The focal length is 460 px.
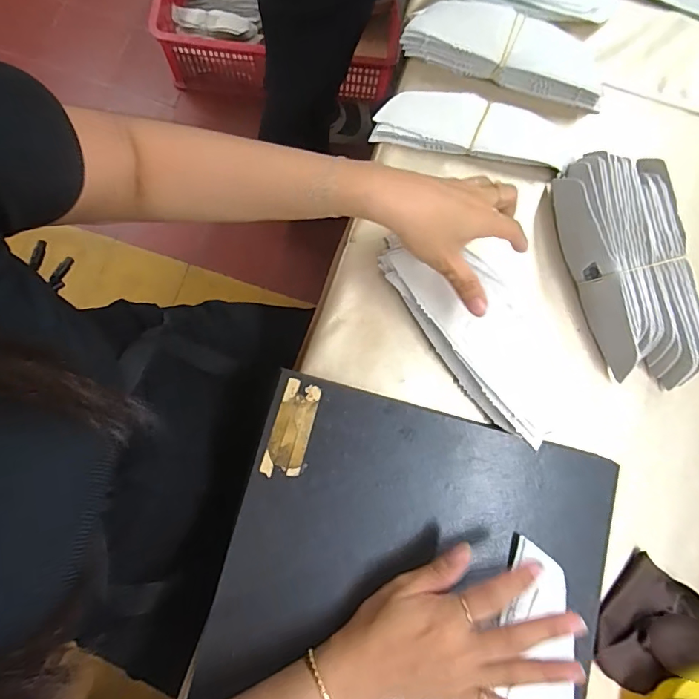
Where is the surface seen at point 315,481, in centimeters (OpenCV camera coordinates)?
(-2.8, 10.9, 39.5)

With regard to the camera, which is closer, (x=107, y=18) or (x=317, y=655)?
(x=317, y=655)

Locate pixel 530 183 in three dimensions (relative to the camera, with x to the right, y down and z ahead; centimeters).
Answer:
(18.6, -17.1, 47.1)

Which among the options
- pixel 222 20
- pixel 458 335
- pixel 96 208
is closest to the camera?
pixel 96 208

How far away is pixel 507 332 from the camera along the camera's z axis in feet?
1.388

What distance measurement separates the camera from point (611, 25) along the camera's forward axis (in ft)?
1.634

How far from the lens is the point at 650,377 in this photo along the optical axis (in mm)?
448

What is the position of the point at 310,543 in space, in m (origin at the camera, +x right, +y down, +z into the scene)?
(-0.032, 0.158, 0.390)

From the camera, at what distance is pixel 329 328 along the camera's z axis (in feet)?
1.426

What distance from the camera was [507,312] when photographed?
1.385ft

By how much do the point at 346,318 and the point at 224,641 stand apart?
280 mm

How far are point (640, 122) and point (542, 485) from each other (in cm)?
39.6

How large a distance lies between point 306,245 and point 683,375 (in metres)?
0.885

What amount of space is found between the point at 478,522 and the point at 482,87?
432 millimetres

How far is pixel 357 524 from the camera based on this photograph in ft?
1.294

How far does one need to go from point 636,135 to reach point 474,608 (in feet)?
1.595

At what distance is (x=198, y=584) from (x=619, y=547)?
0.398 meters

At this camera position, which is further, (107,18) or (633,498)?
(107,18)

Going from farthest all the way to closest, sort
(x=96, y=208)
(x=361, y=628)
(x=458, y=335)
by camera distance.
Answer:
(x=458, y=335)
(x=361, y=628)
(x=96, y=208)

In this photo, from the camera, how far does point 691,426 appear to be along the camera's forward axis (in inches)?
17.83

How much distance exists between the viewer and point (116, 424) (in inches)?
10.26

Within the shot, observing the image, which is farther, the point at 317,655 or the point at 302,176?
the point at 317,655

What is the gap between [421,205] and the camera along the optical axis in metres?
0.325
